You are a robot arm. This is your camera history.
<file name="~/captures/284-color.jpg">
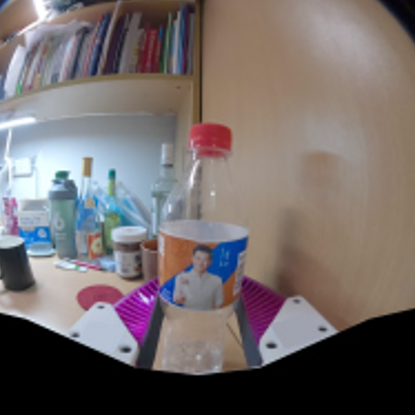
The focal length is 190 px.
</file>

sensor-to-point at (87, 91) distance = 37 cm
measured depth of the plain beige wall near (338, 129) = 10 cm
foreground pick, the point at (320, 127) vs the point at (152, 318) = the point at (152, 318)
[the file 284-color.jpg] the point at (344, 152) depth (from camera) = 10 cm
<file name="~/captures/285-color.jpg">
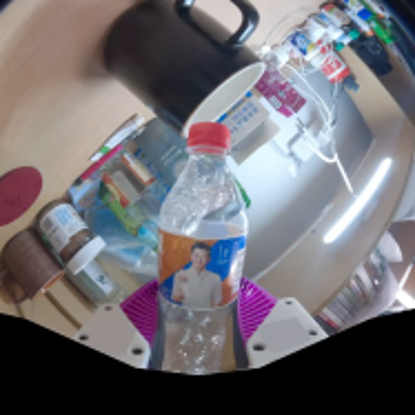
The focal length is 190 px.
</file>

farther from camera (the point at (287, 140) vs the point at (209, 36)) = the point at (287, 140)
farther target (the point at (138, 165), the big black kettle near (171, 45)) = the point at (138, 165)
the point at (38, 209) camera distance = 21 cm
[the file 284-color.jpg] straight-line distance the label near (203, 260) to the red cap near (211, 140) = 7 cm
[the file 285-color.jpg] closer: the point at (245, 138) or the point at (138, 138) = the point at (138, 138)
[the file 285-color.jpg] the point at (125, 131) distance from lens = 26 cm
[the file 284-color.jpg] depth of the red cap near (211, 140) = 11 cm
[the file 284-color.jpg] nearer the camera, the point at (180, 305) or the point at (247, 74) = the point at (180, 305)
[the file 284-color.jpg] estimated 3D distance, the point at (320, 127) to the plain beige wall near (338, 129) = 2 cm
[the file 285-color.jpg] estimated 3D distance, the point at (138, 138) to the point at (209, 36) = 26 cm
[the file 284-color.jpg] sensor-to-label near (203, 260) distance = 9 cm
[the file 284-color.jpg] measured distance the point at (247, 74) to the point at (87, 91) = 43 cm
